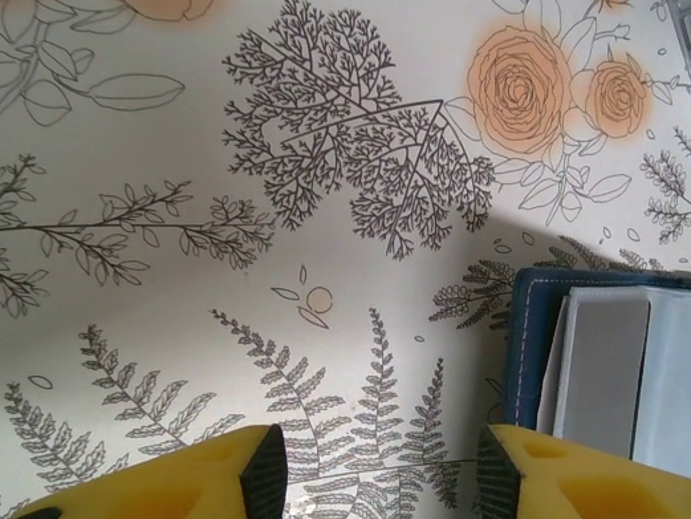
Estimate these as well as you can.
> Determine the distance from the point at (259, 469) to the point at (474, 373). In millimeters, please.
~100 mm
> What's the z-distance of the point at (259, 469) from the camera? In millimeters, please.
~77 mm
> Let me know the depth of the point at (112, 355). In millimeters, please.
~125 mm
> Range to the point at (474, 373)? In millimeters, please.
~162 mm
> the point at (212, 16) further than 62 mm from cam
yes
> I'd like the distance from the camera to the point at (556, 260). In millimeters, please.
~170 mm
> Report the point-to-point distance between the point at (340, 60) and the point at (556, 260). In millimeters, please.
~95 mm
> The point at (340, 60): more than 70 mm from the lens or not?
yes
